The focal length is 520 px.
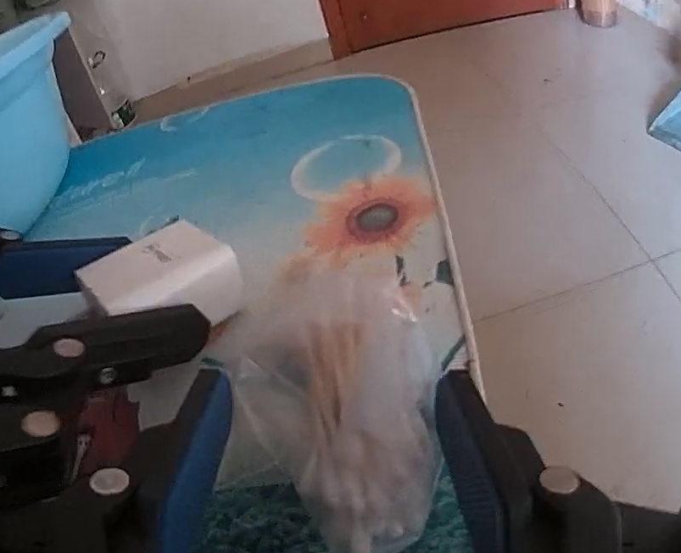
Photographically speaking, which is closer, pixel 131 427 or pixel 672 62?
pixel 131 427

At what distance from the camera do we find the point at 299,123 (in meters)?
0.264

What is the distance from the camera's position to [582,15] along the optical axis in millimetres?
1480

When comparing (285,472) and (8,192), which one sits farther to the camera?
(8,192)

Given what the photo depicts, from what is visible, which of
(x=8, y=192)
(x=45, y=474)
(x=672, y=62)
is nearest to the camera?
(x=45, y=474)

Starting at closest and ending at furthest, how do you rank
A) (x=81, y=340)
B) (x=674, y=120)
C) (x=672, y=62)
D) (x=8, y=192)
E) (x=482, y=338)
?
(x=81, y=340) < (x=8, y=192) < (x=482, y=338) < (x=674, y=120) < (x=672, y=62)

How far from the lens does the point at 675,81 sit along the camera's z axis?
1139 millimetres

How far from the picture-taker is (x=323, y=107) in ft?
0.890

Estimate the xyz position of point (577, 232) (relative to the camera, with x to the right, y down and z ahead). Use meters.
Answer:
(0.438, -0.076, 0.887)

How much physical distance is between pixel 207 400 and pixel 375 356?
0.193 feet

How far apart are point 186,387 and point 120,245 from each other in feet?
0.182

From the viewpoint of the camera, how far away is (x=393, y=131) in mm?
238

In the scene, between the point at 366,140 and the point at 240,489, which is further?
the point at 366,140

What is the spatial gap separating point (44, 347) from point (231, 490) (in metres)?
0.060

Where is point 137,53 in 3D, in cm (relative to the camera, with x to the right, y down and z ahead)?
(-66.9, -72.6, 150.7)

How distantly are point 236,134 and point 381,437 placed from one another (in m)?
0.197

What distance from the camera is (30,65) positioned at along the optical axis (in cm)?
21.1

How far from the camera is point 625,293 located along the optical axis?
771 millimetres

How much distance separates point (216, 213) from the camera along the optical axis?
22.2 cm

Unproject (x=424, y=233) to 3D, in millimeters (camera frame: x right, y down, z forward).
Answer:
(30, -15, 182)

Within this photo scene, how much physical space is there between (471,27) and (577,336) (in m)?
1.279

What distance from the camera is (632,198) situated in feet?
2.989

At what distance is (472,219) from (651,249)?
1.155ft
